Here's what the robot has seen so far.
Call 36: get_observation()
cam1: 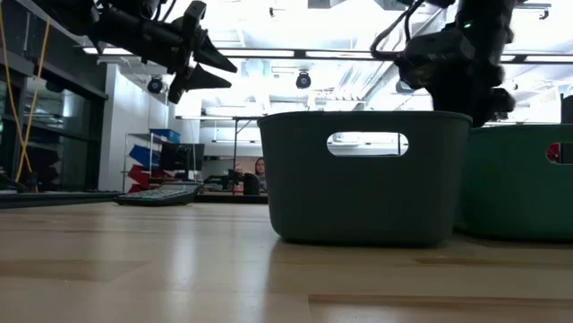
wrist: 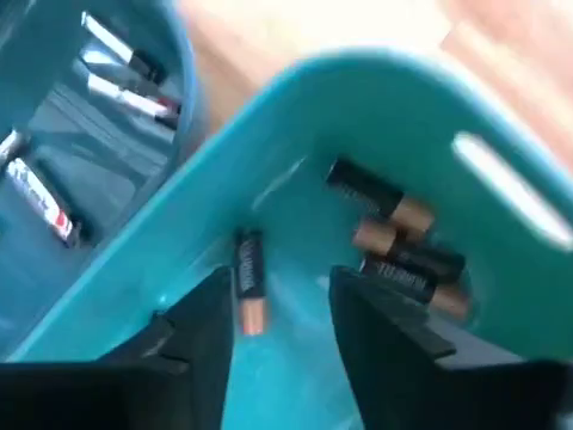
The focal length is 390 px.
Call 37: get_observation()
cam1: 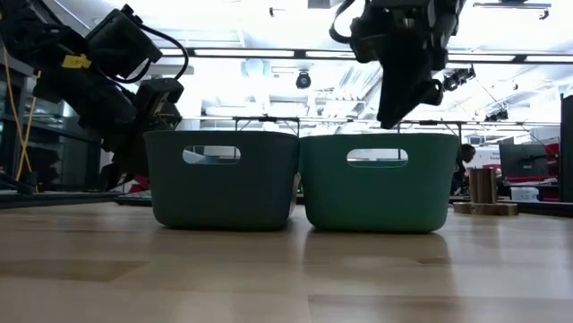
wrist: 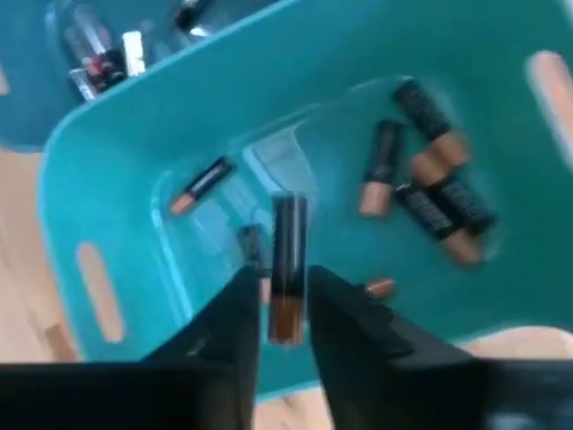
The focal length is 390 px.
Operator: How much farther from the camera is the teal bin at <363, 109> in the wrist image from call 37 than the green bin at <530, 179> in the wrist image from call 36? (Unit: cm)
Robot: 9.8 cm
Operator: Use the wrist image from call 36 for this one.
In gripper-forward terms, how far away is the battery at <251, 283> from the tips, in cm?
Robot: 6.2 cm
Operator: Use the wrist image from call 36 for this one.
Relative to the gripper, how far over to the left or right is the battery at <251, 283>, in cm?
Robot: left 1.0 cm
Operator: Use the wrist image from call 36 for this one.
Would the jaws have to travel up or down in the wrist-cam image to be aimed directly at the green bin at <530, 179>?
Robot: up
